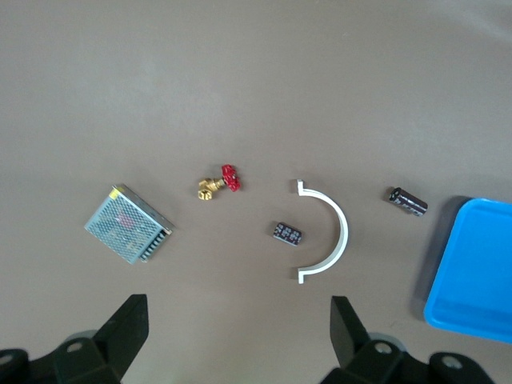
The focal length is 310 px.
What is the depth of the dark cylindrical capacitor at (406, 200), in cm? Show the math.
Real size ≈ 6.9 cm
Edges: (391, 192), (425, 211)
Size in pixels = √((425 − 391)² + (211 − 192)²) = 39 px
Depth = focal length × real size ÷ size in pixels = 310 × 6.9 ÷ 39 = 54.8 cm
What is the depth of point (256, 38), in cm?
53.5
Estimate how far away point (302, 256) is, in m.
0.608
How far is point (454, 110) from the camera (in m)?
0.551
